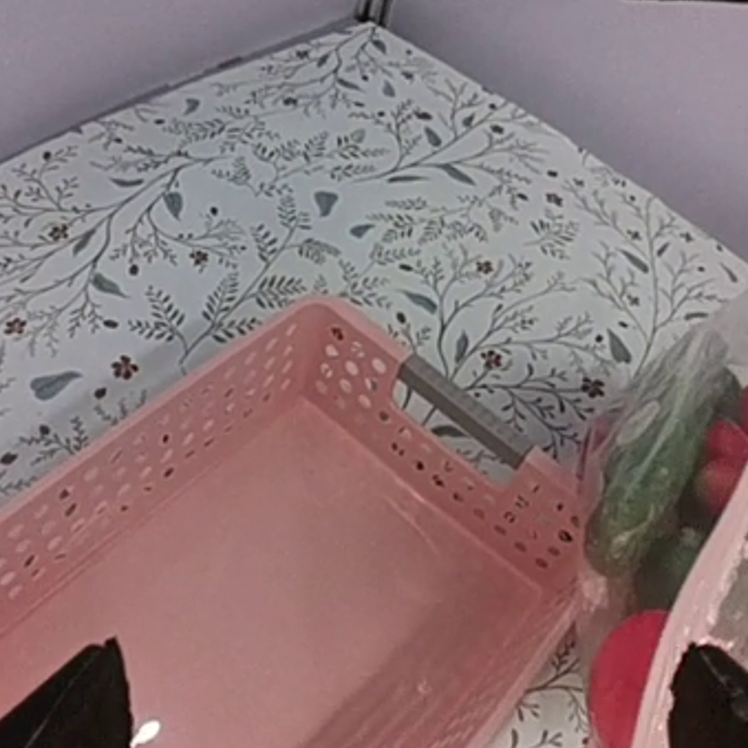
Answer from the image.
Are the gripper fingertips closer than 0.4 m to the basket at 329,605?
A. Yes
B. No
A
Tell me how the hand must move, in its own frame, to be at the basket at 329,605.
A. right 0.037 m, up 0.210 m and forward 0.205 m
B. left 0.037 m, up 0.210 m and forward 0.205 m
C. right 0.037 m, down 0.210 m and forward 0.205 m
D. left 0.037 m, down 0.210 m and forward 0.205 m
D
